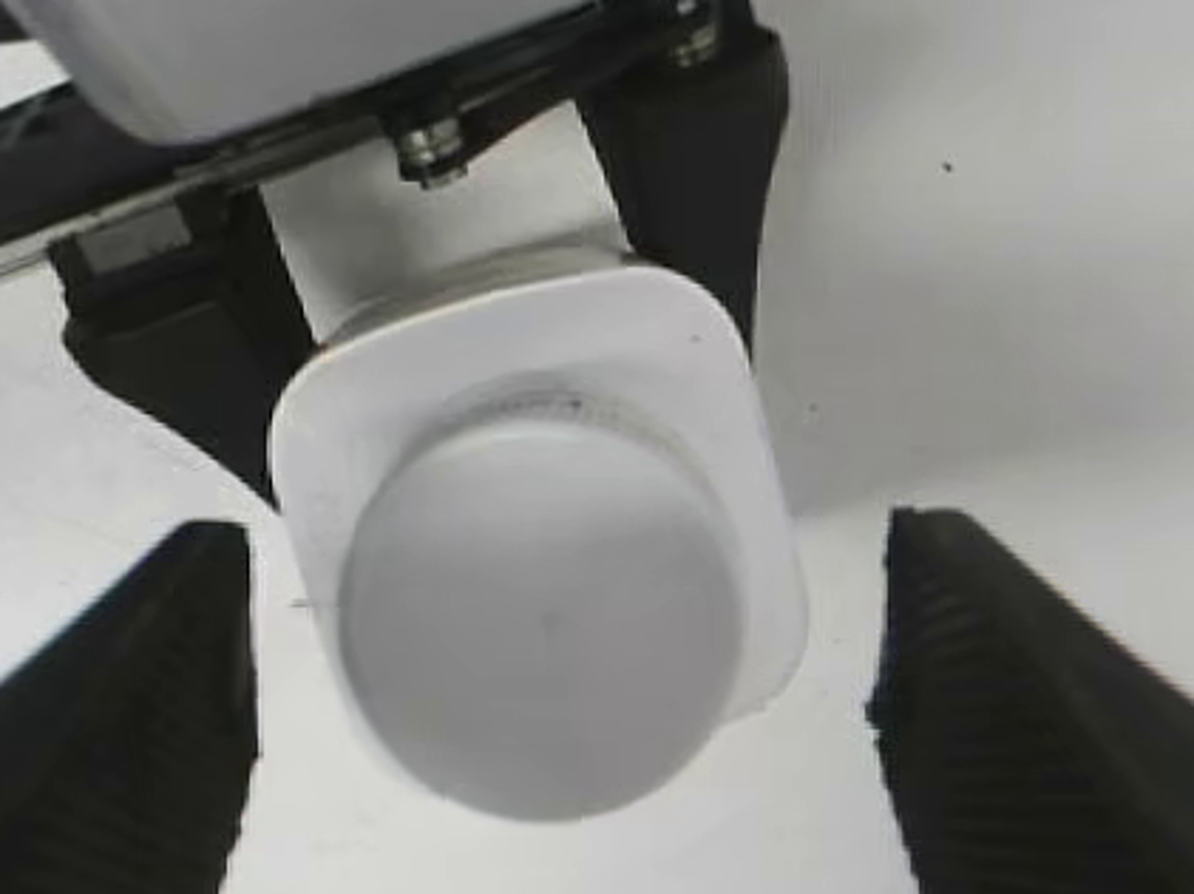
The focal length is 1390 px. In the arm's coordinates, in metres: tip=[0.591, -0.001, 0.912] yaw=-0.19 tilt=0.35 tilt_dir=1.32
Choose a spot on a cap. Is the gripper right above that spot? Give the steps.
Cap: pixel (540, 637)
Spot straight below the gripper: (570, 587)
Error right in the image ≈ -0.002 m
Error up in the image ≈ -0.004 m
Image right, in the arm's axes = (cos(yaw), sin(yaw)) = (cos(-0.19), sin(-0.19)) = (0.982, -0.189)
Image up, in the arm's axes = (-sin(yaw), cos(yaw)) = (0.189, 0.982)
Move = error right · image right + error up · image up = -0.002 · (0.982, -0.189) + (-0.004) · (0.189, 0.982) = (-0.003, -0.004) m
New position = tip + move = (0.591, -0.001) + (-0.003, -0.004) = (0.588, -0.005) m
Distance to move = √((-0.003)² + (-0.004)²) = 0.005 m
Lined up (within 0.02 m)? 0.005 < 0.02, so yes
